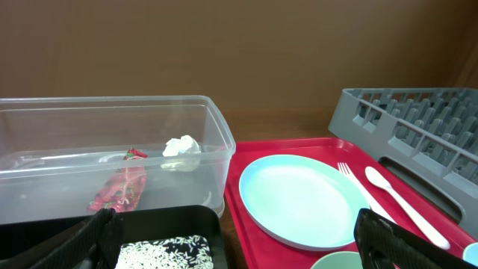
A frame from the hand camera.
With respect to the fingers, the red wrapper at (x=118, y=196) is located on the left.
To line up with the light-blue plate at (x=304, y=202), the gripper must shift right.
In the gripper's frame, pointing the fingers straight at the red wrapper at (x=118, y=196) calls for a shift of 128 mm to the left and 98 mm down.
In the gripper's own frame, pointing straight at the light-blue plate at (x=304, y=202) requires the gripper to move down.
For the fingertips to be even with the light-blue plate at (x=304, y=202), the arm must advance 204 mm.
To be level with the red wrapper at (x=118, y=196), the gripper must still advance 129 mm.
